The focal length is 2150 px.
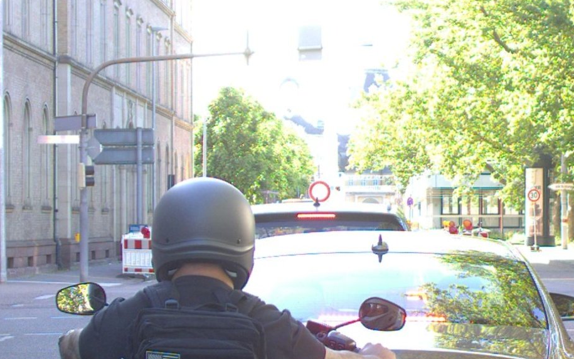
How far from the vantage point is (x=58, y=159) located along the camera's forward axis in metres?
58.5

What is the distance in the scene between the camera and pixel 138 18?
2901 inches

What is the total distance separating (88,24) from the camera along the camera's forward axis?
61.3 m

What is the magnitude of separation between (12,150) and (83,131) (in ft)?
31.7

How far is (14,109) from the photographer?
170ft

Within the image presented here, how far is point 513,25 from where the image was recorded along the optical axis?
247 ft

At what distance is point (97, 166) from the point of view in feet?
210

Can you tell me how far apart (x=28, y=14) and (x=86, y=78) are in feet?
23.0

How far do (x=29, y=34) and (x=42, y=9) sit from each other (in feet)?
13.2

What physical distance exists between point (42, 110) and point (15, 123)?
366 centimetres

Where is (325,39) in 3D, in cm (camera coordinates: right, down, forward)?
(93, -335, 5213)

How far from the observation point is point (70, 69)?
60.3 meters

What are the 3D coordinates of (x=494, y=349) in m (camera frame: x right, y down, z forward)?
(0.77, 0.63, 7.98)

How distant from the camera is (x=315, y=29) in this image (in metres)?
52.0

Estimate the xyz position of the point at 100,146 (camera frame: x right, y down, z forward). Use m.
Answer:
(-5.53, -0.96, 64.06)

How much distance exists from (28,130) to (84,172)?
275 inches

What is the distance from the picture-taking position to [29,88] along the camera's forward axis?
53.8 meters
